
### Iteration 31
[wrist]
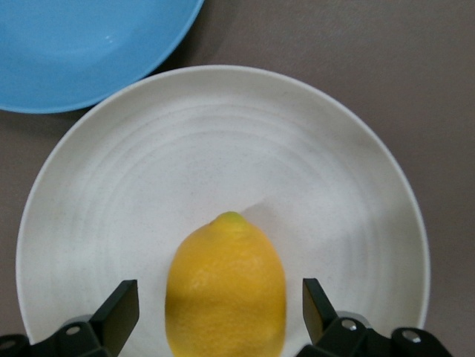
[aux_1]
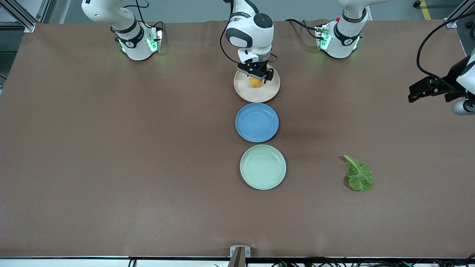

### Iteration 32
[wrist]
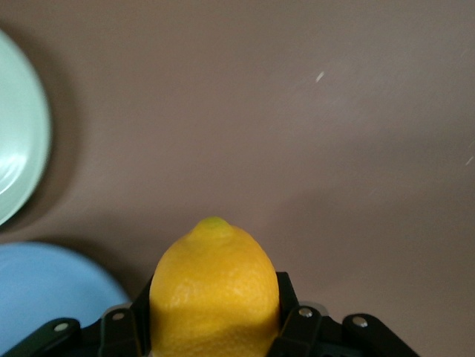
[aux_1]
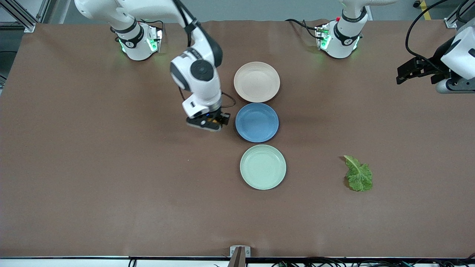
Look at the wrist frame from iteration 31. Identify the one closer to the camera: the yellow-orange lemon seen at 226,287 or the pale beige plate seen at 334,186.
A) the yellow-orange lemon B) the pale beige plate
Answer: A
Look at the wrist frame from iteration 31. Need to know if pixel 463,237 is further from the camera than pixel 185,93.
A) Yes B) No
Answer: A
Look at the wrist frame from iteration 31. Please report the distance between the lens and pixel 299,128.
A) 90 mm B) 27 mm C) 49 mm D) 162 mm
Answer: D
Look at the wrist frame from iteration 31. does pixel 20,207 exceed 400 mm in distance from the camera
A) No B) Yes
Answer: A
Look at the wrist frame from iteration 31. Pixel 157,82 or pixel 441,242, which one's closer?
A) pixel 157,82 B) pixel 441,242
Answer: A
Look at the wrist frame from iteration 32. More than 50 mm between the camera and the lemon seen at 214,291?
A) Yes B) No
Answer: A
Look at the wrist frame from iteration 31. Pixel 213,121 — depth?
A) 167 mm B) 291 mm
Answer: A
